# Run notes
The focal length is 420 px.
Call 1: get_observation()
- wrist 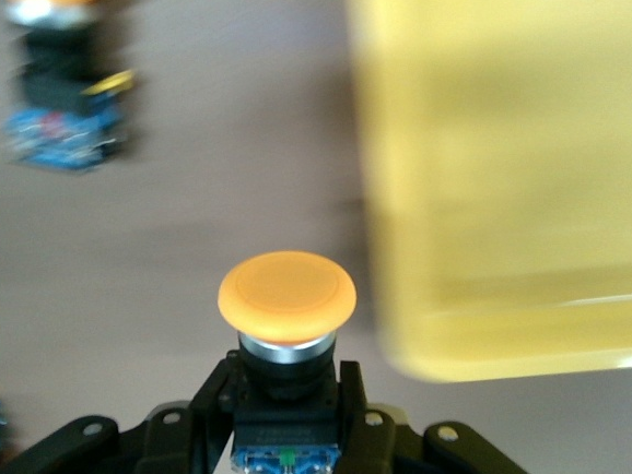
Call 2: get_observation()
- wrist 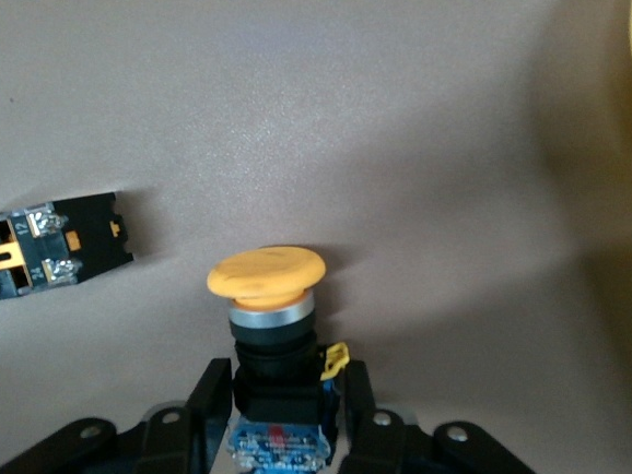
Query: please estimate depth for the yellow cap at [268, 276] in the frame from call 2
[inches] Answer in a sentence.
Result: From the look of it, the yellow cap at [268, 276] in the frame from call 2 is 5.1 in from the camera.
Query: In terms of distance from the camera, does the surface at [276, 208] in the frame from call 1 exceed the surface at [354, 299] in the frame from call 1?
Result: yep
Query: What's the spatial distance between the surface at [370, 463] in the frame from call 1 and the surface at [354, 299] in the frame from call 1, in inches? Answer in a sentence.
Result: From the surface at [370, 463] in the frame from call 1 to the surface at [354, 299] in the frame from call 1 it is 1.7 in.
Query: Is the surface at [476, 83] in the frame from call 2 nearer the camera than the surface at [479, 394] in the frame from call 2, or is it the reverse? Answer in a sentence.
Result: Of the surface at [479, 394] in the frame from call 2 and the surface at [476, 83] in the frame from call 2, the one nearer the lens is the surface at [476, 83] in the frame from call 2.
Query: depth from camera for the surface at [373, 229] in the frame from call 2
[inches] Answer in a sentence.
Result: The surface at [373, 229] in the frame from call 2 lies at roughly 6.0 in from the camera.
